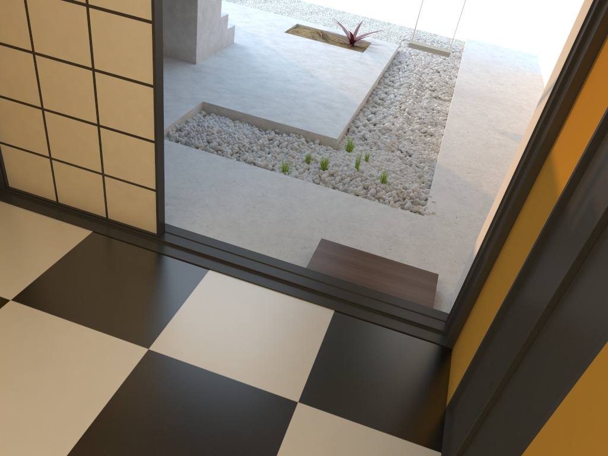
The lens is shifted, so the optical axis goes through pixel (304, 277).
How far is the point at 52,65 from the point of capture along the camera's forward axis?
2.36 meters

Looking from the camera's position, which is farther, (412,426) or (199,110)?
(199,110)

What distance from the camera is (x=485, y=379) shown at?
5.93 feet

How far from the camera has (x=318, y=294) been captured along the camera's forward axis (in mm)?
2623

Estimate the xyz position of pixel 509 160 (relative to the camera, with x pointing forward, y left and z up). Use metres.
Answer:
(4.65, -1.83, 1.04)

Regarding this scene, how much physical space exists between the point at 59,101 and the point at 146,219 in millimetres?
673

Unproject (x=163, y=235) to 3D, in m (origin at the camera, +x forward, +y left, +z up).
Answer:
(2.77, 0.74, 0.22)

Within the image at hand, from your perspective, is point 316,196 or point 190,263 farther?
point 316,196

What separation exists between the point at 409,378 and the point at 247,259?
1025 millimetres

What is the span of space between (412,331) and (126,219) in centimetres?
158

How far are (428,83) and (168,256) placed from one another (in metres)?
4.52

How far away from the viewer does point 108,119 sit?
7.98ft

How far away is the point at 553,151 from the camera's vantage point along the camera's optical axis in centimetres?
180

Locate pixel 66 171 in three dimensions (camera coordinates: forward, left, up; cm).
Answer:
(269, 122, 54)

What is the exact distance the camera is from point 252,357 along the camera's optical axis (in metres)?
2.24

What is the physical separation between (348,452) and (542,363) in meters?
0.89

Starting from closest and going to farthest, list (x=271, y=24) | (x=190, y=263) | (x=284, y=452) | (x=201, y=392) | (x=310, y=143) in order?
(x=284, y=452) → (x=201, y=392) → (x=190, y=263) → (x=310, y=143) → (x=271, y=24)

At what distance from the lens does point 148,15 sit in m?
2.09

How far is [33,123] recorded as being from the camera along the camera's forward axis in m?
2.57

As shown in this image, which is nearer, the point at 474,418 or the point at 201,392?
the point at 474,418

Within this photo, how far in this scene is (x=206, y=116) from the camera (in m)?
4.38

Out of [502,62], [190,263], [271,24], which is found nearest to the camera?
[190,263]

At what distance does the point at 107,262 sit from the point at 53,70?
0.90 m
